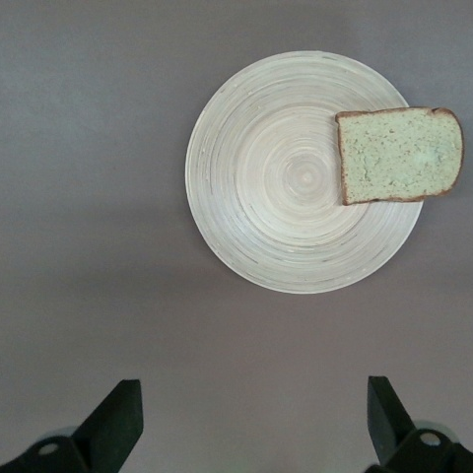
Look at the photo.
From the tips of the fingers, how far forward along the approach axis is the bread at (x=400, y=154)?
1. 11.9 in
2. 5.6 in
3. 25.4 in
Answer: 1
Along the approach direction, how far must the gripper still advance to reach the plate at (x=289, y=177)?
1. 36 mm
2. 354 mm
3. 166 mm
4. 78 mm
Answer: 2
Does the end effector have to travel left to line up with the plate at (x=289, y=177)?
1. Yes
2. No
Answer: 2
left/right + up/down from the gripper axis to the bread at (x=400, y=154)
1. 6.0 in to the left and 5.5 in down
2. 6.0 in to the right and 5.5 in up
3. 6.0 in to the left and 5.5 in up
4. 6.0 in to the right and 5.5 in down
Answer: 2
